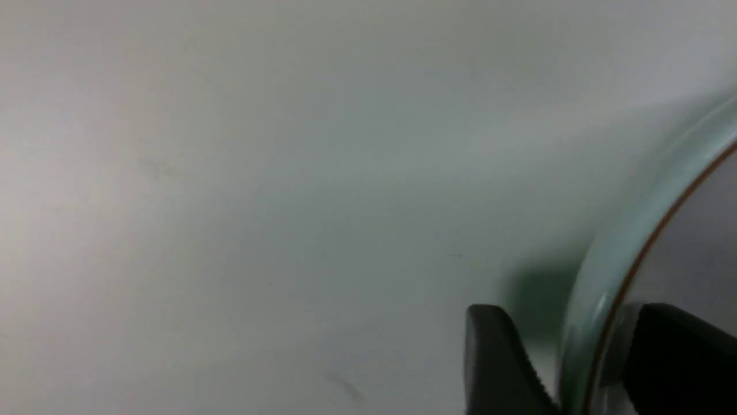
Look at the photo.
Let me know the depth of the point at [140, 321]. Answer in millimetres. Depth: 132 millimetres.
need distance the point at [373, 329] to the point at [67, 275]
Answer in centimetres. I get 7.7 centimetres.
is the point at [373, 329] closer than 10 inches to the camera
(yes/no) yes
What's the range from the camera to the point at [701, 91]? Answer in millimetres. Somewhere near 125 millimetres.
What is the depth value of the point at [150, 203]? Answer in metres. About 0.126 metres from the camera.
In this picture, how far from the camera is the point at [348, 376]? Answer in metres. That's 0.136 metres.
